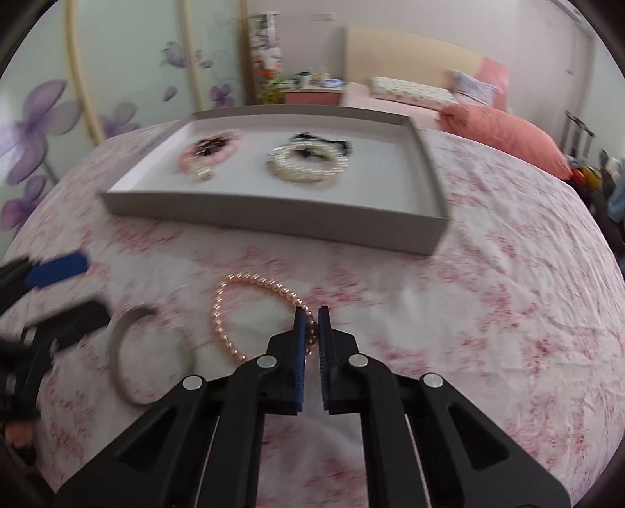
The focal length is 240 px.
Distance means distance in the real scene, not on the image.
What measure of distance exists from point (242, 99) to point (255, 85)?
0.177 metres

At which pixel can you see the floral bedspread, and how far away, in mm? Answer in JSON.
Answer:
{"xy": [468, 332], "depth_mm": 118}

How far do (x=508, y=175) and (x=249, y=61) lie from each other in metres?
2.352

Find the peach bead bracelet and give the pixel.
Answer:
[250, 309]

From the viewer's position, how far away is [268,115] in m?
0.291

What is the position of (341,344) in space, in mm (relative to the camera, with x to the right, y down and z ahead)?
(12, 36, 91)

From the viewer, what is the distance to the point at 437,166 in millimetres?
238

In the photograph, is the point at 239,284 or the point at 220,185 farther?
the point at 220,185

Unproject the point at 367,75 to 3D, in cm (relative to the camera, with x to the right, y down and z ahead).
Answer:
(46.1, -147.9, 156.4)

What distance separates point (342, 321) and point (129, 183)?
0.282 meters

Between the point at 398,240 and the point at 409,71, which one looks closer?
the point at 398,240

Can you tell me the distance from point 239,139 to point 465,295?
279 mm

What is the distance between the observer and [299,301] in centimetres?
13.6

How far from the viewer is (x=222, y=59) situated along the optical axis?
128.5 cm

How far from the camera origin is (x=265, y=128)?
0.969 ft

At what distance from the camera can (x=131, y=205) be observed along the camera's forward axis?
0.176 metres

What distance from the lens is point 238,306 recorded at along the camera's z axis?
13.5cm

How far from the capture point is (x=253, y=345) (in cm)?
12.0

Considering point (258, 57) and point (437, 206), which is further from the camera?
point (258, 57)
